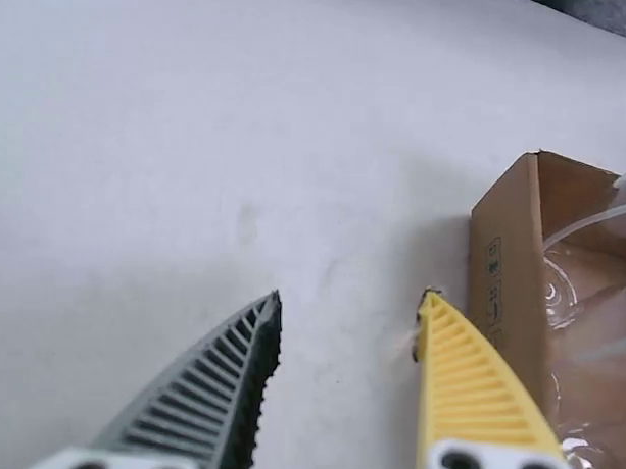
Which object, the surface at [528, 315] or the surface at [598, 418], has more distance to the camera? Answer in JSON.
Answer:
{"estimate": "surface at [598, 418]"}
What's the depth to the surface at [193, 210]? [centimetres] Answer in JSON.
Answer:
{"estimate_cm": 21.9}
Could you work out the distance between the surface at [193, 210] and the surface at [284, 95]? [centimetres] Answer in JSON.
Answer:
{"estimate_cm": 9.3}
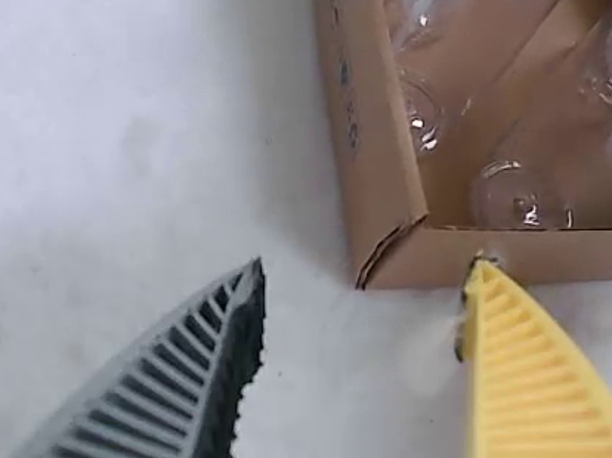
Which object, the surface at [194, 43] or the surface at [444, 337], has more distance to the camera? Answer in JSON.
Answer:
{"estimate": "surface at [194, 43]"}
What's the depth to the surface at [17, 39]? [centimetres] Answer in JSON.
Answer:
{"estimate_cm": 23.0}
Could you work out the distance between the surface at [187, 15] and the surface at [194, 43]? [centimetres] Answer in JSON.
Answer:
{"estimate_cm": 1.4}
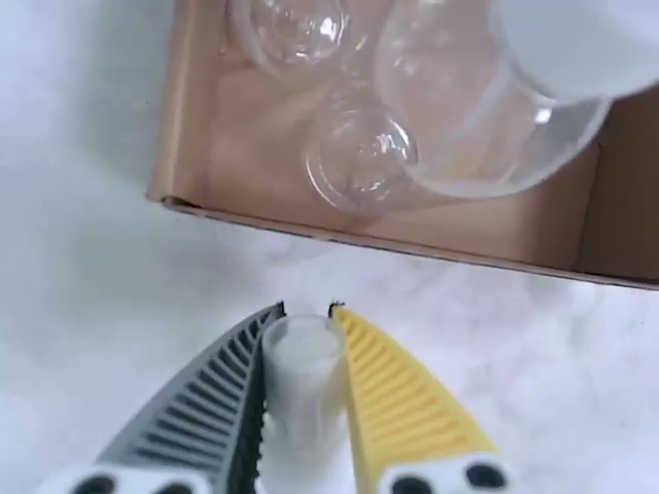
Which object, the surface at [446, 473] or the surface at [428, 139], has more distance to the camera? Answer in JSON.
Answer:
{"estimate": "surface at [428, 139]"}
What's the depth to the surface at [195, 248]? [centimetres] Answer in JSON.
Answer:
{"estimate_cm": 16.1}
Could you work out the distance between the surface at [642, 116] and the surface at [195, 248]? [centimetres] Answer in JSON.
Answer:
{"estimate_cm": 17.0}
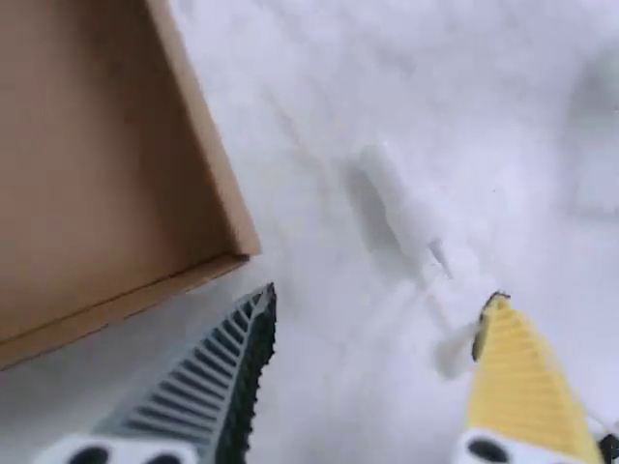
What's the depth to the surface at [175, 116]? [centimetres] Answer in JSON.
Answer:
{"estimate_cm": 17.1}
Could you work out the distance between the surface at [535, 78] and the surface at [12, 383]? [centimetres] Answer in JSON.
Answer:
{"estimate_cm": 23.2}
